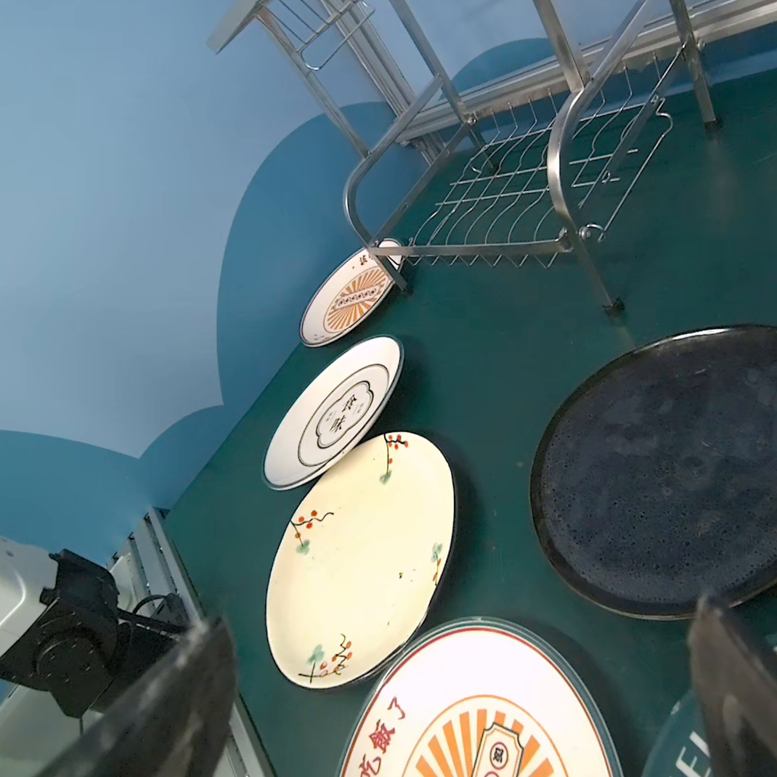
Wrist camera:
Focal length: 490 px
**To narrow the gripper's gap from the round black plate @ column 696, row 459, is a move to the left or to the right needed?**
right

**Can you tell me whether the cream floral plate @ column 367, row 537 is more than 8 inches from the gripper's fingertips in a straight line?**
Yes.

